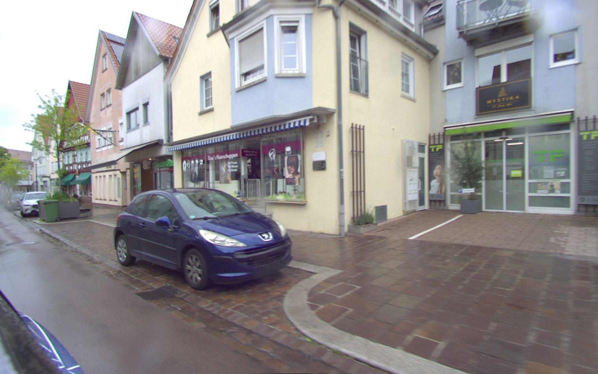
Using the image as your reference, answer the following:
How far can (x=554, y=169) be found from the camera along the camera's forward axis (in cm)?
992

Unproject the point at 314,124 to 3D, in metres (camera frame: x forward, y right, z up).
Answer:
(8.56, 0.56, 1.64)

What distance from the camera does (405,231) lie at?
8.34 m

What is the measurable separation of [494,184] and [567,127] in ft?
8.53

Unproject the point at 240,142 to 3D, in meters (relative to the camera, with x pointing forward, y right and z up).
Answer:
(11.42, -1.98, 1.53)

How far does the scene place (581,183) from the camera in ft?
30.6

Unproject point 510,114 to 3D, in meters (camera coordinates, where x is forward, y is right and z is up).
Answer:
(10.59, 7.37, 2.37)

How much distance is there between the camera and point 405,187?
10.8 meters

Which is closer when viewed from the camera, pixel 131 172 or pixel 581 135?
pixel 581 135

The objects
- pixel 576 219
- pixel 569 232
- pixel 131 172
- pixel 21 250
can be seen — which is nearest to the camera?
pixel 569 232

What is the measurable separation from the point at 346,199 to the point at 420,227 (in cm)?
232

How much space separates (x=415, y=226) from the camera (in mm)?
8979

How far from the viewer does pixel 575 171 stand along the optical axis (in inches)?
375

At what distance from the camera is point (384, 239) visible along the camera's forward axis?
978cm

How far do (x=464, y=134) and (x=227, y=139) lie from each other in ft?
28.0

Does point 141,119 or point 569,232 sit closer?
point 569,232

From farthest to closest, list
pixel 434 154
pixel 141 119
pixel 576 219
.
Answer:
1. pixel 141 119
2. pixel 434 154
3. pixel 576 219

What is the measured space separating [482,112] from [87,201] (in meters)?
34.4

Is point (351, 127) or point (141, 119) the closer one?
point (351, 127)

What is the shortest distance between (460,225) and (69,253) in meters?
10.4

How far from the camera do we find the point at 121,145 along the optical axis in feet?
71.0

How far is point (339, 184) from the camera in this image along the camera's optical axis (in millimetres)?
8243

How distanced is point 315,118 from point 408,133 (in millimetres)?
4643
